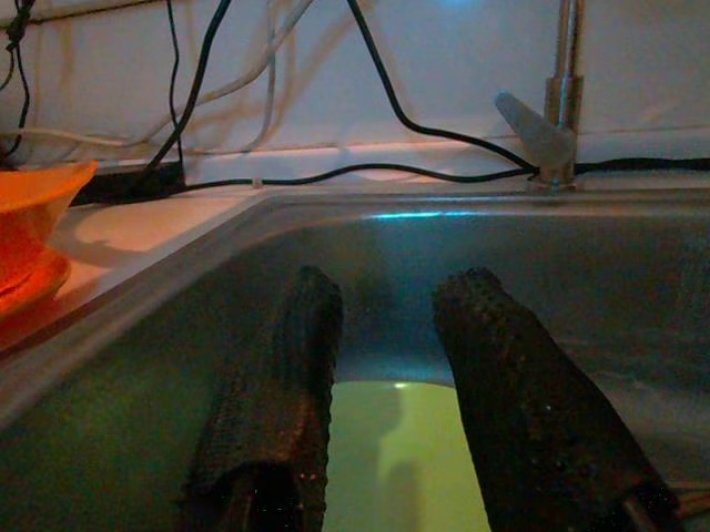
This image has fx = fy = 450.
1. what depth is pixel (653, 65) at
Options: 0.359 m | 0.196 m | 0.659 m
0.359 m
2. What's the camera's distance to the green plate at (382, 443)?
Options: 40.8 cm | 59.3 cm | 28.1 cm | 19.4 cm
28.1 cm
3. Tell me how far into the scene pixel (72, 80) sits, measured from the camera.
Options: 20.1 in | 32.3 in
20.1 in
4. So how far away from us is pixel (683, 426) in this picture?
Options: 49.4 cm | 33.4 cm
33.4 cm
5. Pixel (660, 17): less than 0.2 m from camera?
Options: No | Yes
No
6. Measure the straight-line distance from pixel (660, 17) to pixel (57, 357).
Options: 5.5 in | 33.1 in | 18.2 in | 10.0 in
18.2 in
